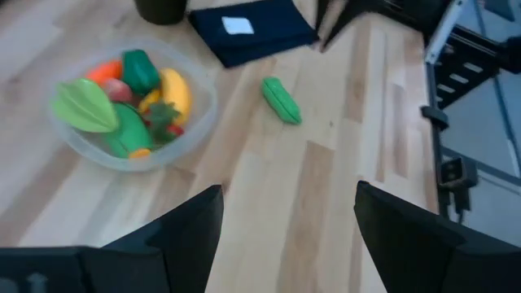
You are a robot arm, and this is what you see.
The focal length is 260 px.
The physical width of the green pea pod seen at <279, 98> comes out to 3.2 cm.
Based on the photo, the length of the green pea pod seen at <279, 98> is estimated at 8.8 cm.
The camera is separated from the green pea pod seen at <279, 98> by 40.2 cm.
